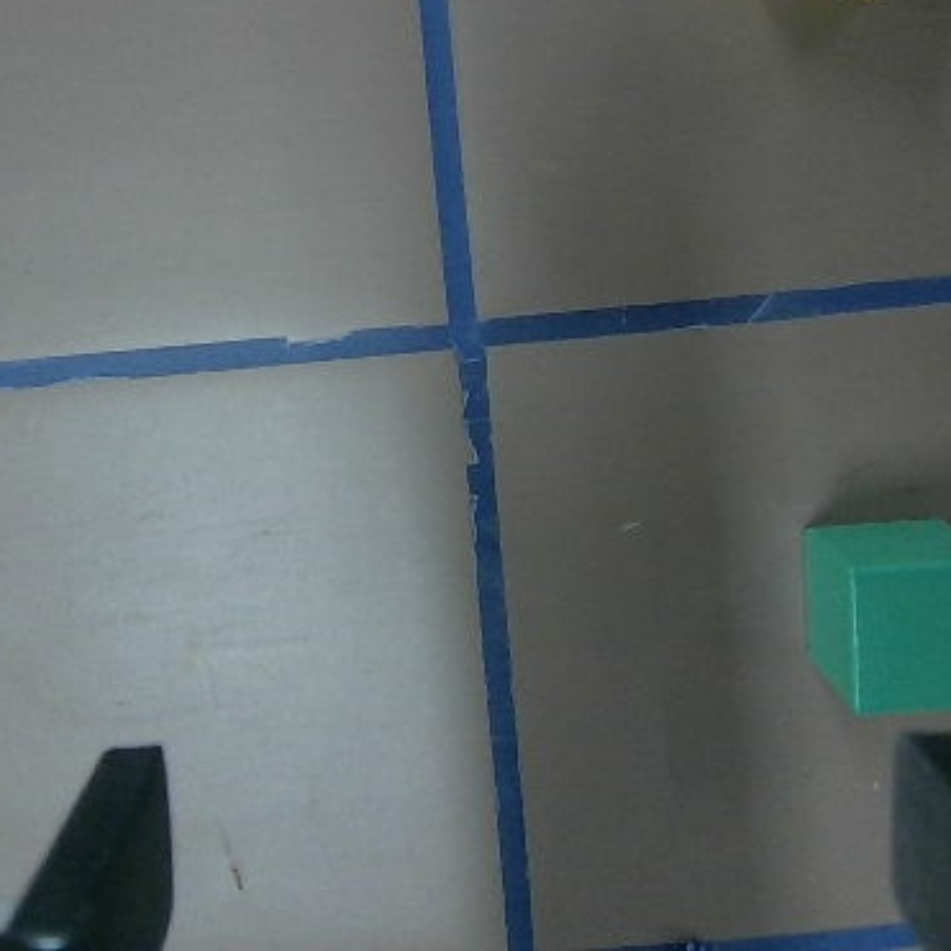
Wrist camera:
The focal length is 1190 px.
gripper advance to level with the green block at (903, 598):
21 centimetres.
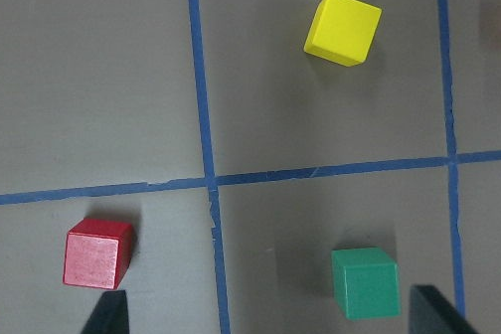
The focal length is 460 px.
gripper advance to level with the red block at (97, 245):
24 centimetres.
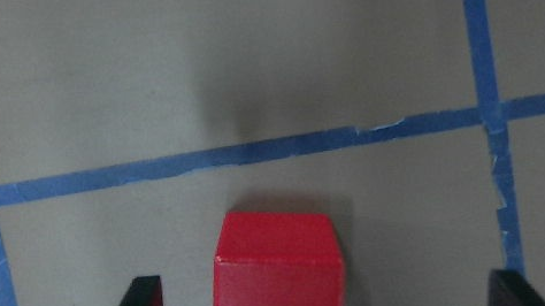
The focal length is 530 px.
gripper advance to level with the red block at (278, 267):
4 centimetres.
